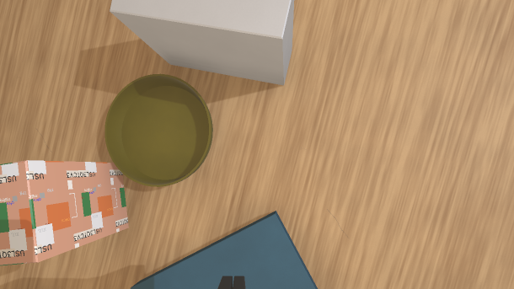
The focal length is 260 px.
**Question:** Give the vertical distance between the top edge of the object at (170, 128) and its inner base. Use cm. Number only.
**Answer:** 1.8

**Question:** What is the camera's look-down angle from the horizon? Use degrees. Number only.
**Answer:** 82

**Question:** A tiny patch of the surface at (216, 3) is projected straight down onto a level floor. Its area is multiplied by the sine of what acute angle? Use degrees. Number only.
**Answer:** 90

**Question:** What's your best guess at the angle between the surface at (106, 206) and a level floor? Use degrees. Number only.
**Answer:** 90

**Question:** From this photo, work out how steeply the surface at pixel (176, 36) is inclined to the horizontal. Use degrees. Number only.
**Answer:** 90

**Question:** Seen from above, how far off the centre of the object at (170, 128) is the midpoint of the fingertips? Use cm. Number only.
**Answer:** 14.0

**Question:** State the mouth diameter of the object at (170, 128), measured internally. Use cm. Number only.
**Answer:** 10.3

